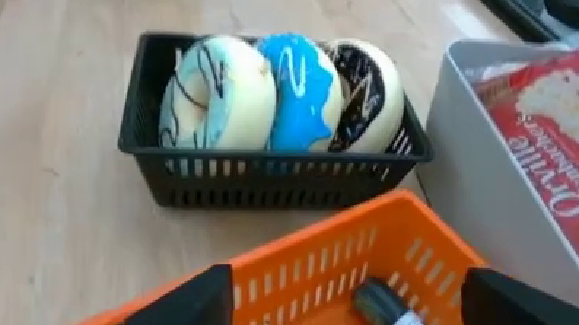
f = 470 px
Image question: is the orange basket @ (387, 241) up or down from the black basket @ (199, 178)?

Down.

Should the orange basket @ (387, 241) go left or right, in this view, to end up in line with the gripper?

Left.

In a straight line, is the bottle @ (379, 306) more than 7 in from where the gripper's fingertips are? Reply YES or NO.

NO.

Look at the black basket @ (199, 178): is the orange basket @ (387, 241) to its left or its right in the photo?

Right.

